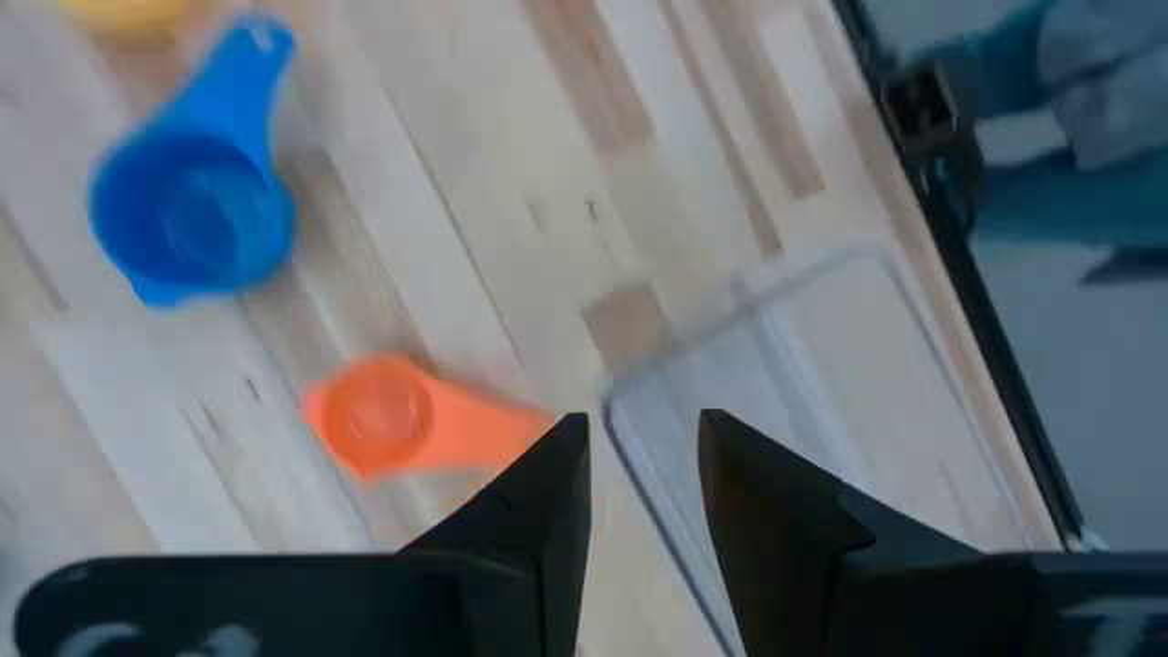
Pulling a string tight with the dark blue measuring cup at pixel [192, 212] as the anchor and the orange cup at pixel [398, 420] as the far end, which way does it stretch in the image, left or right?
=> right
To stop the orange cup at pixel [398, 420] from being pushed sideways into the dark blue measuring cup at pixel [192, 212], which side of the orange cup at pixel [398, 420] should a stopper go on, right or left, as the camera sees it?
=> left
